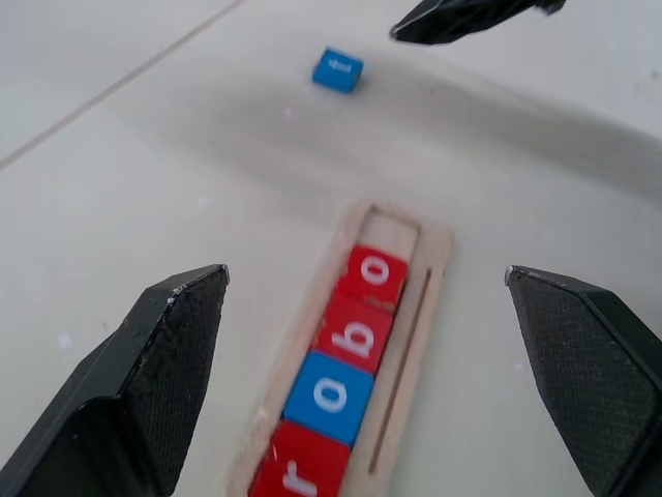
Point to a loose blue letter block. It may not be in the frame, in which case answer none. x=338, y=69
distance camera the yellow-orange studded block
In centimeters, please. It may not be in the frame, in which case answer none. none
